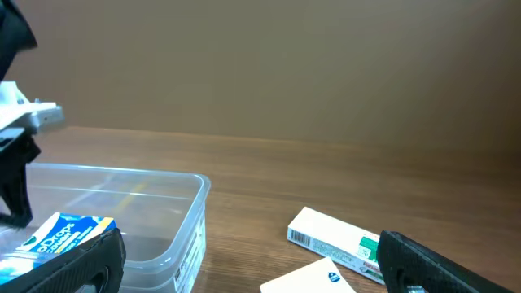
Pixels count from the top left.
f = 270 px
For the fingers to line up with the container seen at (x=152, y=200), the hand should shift five inches to the left.
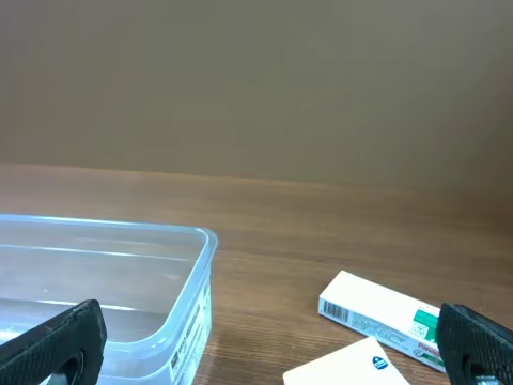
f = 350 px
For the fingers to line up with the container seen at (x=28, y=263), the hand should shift ten inches to the left.
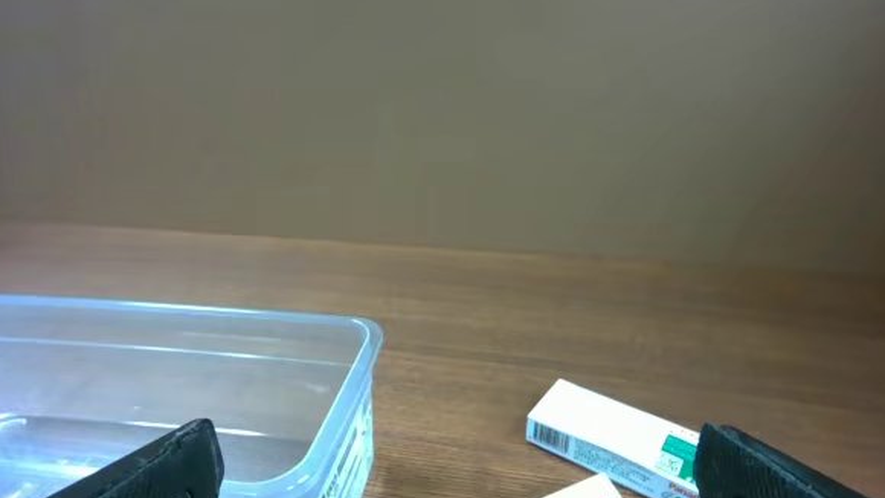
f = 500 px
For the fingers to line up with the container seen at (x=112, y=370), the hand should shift ten inches to the left.
